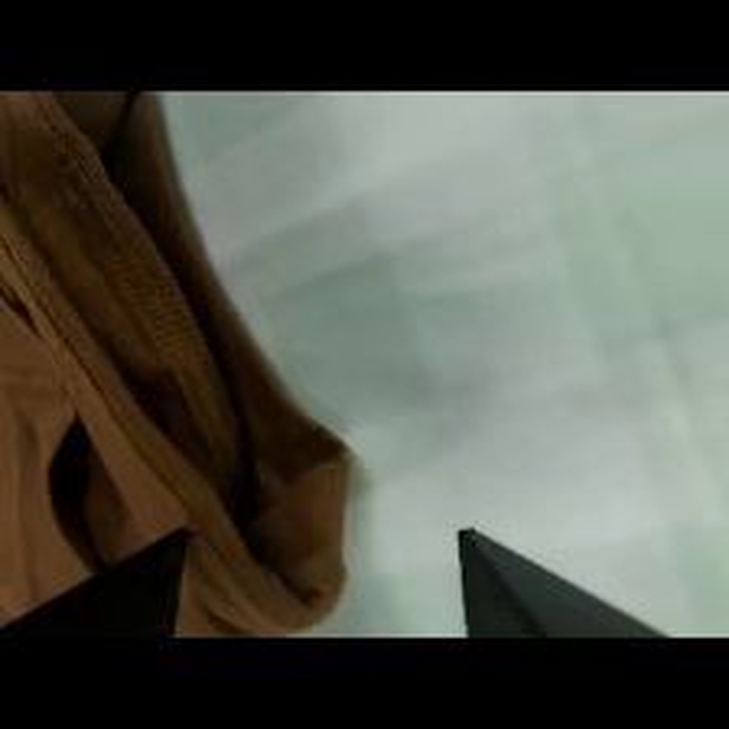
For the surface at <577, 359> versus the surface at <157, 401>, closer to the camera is the surface at <577, 359>.
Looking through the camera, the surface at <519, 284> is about 18.4 centimetres away.
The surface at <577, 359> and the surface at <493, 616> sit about 6.5 centimetres from each other.
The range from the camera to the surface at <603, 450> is 18.4 centimetres.
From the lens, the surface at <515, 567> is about 16.6 centimetres away.
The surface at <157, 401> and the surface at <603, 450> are 12.8 centimetres apart.
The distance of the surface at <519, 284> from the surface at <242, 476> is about 10.4 centimetres.
